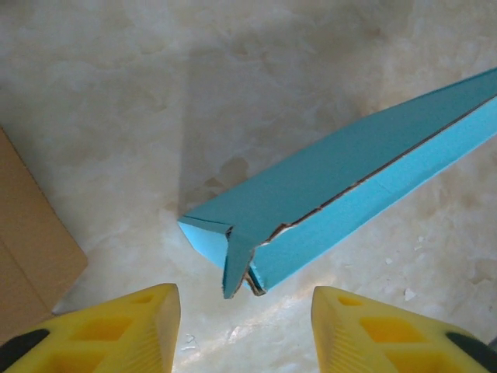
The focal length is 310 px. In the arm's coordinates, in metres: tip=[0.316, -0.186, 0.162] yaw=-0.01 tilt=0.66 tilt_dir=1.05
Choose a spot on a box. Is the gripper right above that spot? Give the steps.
Box: at (42, 260)
Going straight down, the gripper lands at: (175, 253)
Offset right in the image: about -0.086 m
Offset up in the image: about -0.002 m
Image right, in the arm's axes = (cos(yaw), sin(yaw)) = (cos(-0.01), sin(-0.01)) = (1.000, -0.010)
Image up, in the arm's axes = (-sin(yaw), cos(yaw)) = (0.010, 1.000)
Move = offset right * image right + offset up * image up = -0.086 * (1.000, -0.010) + (-0.002) * (0.010, 1.000) = (-0.086, -0.001) m
New position = tip + move = (0.316, -0.186) + (-0.086, -0.001) = (0.230, -0.187) m
Length of the move = sqrt((-0.086)^2 + (-0.001)^2) = 0.086 m
Lined up (within 0.02 m)? 0.086 >= 0.02, so no
